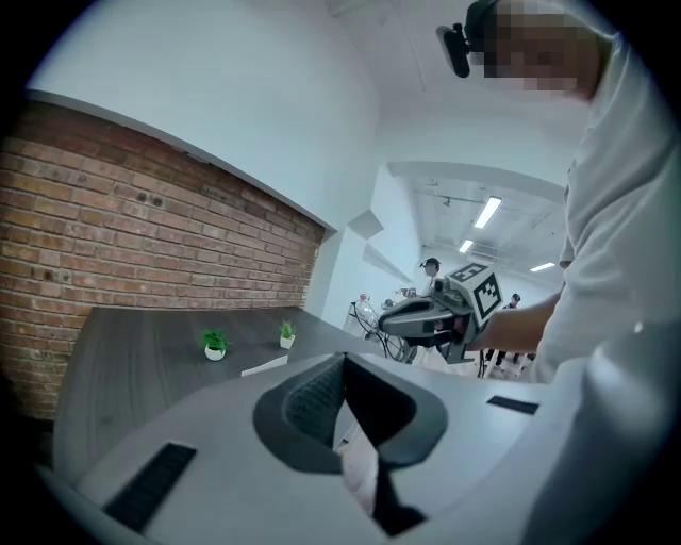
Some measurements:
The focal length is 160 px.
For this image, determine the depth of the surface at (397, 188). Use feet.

Approx. 7.0 feet

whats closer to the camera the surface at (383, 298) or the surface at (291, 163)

The surface at (291, 163)

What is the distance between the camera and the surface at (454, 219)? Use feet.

Approx. 11.0 feet

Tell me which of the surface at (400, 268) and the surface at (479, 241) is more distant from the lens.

The surface at (479, 241)

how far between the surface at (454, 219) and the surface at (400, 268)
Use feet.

Approx. 6.5 feet

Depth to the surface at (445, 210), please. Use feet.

Approx. 10.2 feet

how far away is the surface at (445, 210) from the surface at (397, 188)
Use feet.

Approx. 6.0 feet

